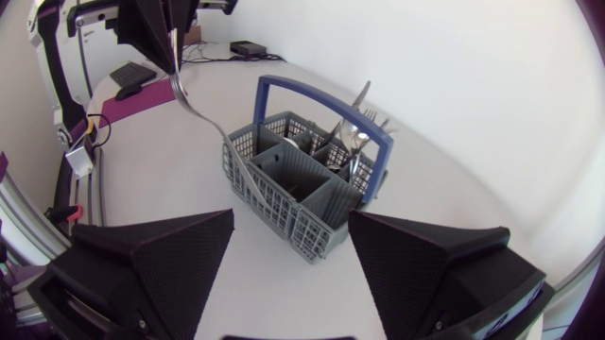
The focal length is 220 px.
estimated depth of pixel (475, 108) (inches)	18.6
deeper of the fork @ (175, 65) and pixel (456, 241)	fork @ (175, 65)
pixel (263, 59) vs pixel (129, 169) farther	pixel (263, 59)
distance from camera to pixel (421, 93) (inches)	24.0
camera range to pixel (258, 13) (inches)	42.4
